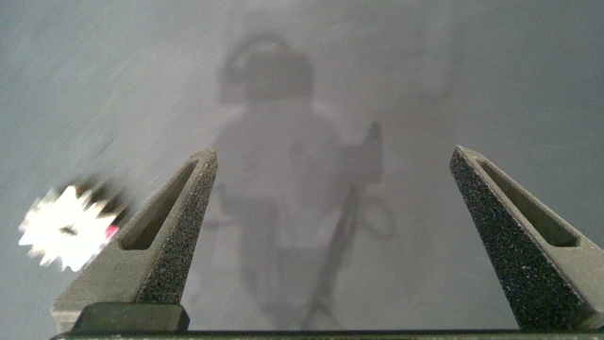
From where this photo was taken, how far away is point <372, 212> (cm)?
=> 25.0 centimetres
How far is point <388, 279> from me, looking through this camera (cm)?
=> 27.3 centimetres
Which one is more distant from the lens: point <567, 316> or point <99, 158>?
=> point <99, 158>
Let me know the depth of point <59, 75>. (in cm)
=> 19.0 centimetres
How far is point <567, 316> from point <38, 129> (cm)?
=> 27.4 centimetres
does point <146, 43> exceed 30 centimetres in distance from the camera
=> nope
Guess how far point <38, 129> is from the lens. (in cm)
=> 19.8 centimetres
